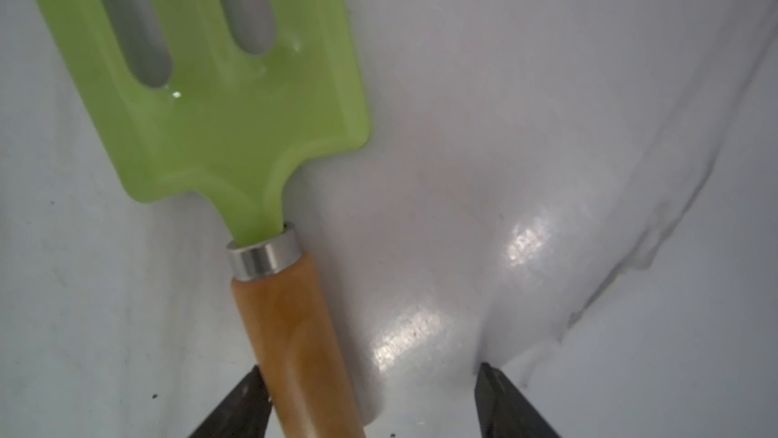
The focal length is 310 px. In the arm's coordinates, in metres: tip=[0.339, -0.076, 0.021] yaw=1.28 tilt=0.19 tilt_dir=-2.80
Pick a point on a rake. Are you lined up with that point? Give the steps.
Rake: pixel (243, 126)
Spot straight below the gripper: (379, 365)
Gap right in the image ≈ -0.033 m
Gap up in the image ≈ 0.073 m
Image right, in the arm's axes = (cos(yaw), sin(yaw)) = (cos(1.28), sin(1.28)) = (0.287, 0.958)
Image up, in the arm's axes = (-sin(yaw), cos(yaw)) = (-0.958, 0.287)
Move = gap right × image right + gap up × image up = -0.033 × (0.287, 0.958) + 0.073 × (-0.958, 0.287) = (-0.079, -0.011) m
Goal = tip + move = (0.339, -0.076) + (-0.079, -0.011) = (0.260, -0.087) m
Length of the move = √((-0.079)² + (-0.011)²) = 0.080 m
Lined up (within 0.02 m)? 0.080 ≥ 0.02, so no
